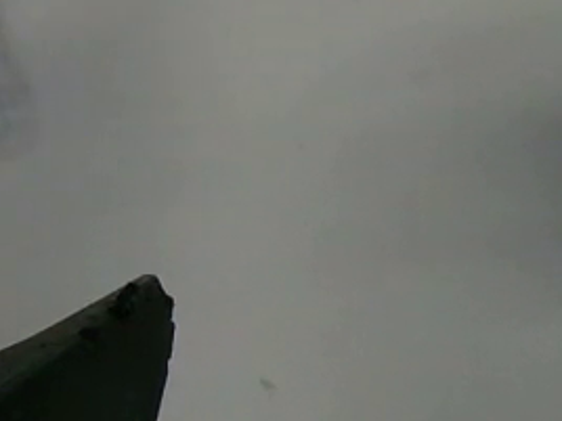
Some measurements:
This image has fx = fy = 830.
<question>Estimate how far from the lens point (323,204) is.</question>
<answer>Roughly 16.9in.</answer>
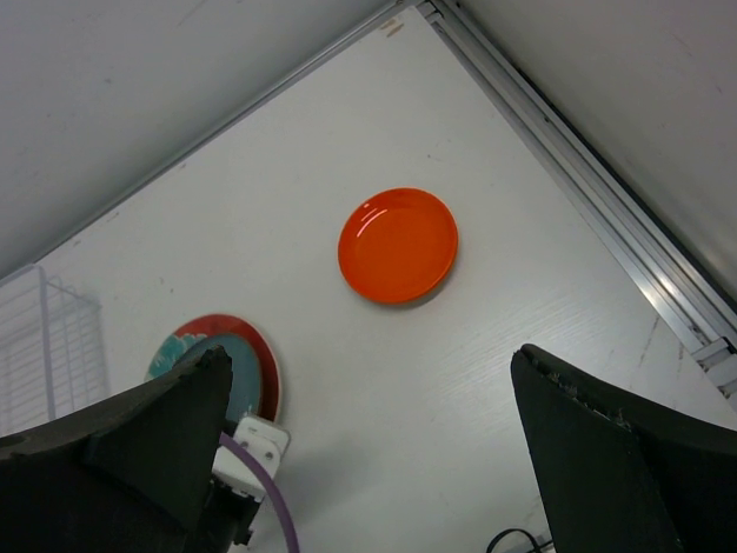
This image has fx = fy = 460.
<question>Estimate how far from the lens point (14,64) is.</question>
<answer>Roughly 23.8in.</answer>
